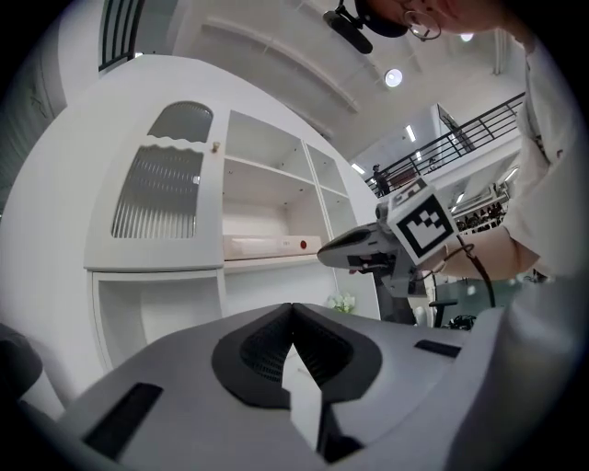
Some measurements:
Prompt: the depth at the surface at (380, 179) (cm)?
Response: 490.0cm

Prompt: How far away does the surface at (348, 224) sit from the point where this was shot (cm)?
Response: 74.7cm

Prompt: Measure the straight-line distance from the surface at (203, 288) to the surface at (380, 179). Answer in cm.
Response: 638.1cm

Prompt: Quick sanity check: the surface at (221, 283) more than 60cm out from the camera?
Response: Nope

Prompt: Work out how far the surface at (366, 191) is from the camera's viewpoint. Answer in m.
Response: 1.864m

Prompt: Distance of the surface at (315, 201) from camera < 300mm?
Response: Nope

